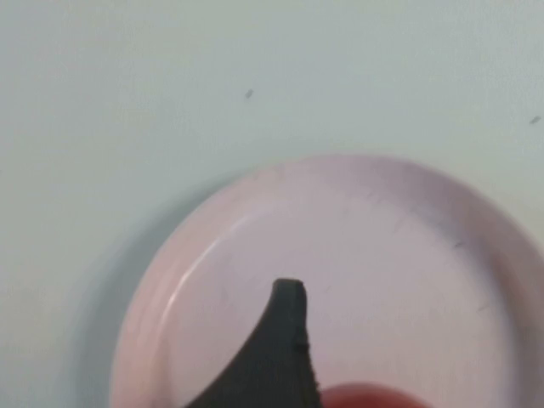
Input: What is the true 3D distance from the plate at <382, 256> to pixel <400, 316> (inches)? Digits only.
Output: 1.2
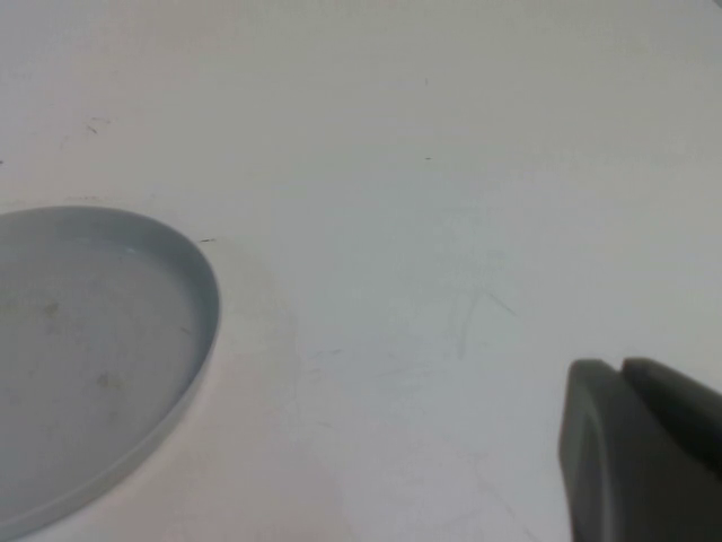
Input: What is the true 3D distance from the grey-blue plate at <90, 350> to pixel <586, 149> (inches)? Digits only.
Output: 12.3
